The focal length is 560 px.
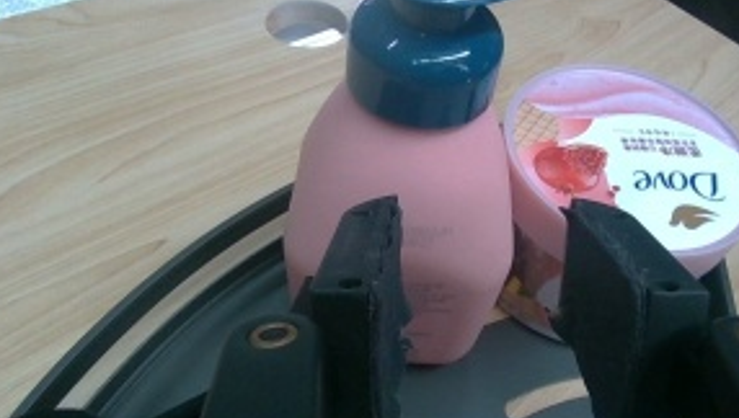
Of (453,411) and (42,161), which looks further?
(42,161)

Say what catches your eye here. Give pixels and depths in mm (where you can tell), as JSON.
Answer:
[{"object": "pink pump bottle", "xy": [401, 212]}, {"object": "Dove tub", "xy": [636, 169], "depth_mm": 190}]

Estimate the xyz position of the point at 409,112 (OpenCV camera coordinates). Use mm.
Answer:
(10, -23, 134)

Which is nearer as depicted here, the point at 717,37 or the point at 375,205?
the point at 375,205

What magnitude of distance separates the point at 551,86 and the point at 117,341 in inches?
7.31

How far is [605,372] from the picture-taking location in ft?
0.274

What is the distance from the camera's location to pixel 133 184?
0.883ft

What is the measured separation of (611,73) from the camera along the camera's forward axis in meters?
0.223

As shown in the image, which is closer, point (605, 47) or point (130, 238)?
point (130, 238)

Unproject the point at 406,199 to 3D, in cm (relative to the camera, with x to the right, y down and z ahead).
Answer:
(1.0, -0.2, 14.4)

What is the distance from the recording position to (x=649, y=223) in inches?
6.89

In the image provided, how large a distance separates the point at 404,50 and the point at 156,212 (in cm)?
17.0

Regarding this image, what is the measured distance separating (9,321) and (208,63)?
0.168 m

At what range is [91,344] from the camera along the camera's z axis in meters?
0.177

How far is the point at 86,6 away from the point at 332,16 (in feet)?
0.469

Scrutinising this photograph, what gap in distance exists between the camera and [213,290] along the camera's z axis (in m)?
0.224

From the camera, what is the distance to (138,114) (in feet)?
0.976

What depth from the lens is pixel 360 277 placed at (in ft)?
0.259
